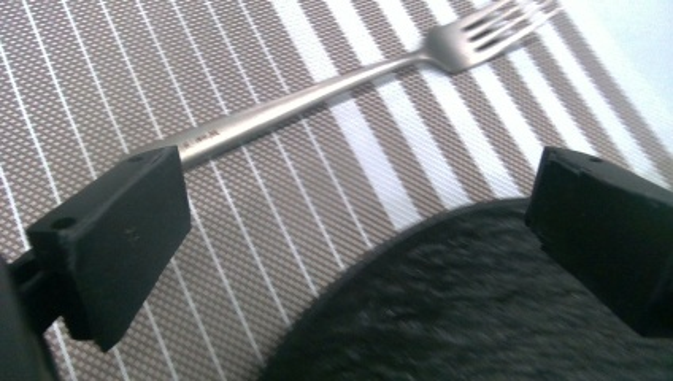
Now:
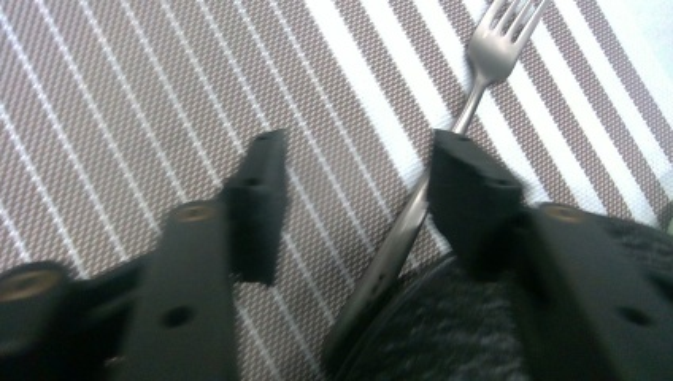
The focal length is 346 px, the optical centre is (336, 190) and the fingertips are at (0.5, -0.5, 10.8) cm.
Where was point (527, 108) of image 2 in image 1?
[492, 98]
